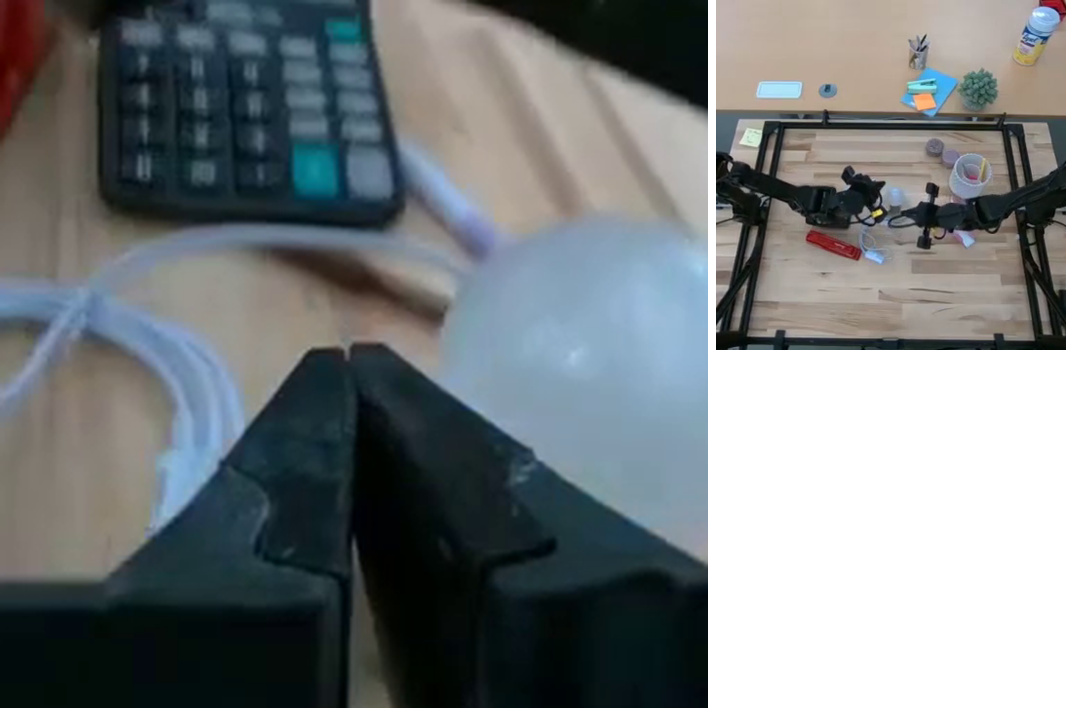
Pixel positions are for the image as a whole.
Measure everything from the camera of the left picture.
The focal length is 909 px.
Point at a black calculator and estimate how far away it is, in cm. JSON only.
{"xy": [226, 82], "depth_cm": 36.3}
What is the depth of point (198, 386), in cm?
28.9
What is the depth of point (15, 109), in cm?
35.5
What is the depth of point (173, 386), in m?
0.287
